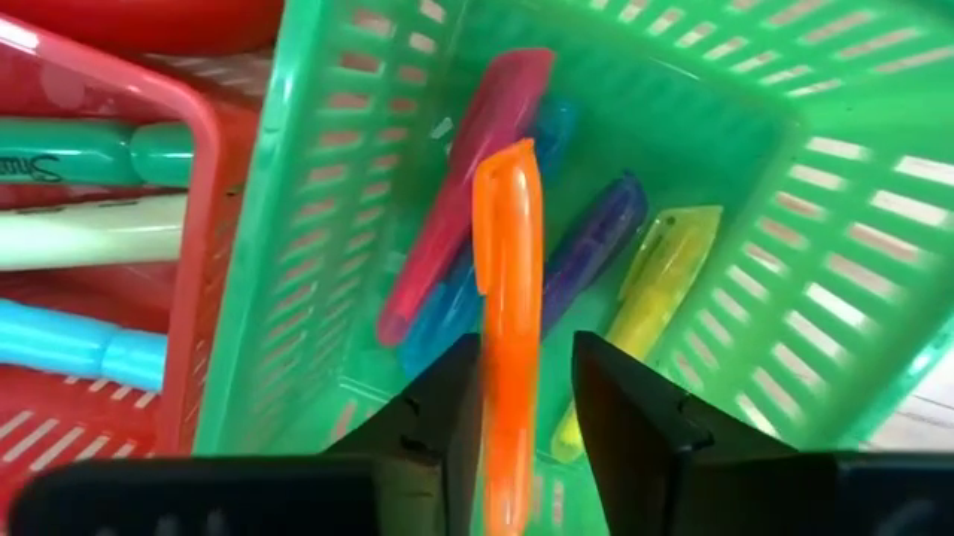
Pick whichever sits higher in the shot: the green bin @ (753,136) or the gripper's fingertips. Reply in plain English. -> The green bin @ (753,136) is higher in the shot.
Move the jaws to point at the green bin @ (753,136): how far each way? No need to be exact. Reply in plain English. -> Correction is 2 in right and 2 in up.
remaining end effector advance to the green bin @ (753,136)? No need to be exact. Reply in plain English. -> 1 in from the fingertips.
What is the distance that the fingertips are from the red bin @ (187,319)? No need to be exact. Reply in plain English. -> 3 in from the fingertips.
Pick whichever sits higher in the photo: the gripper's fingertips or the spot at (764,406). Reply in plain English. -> In the photo, the gripper's fingertips appear higher than the spot at (764,406).
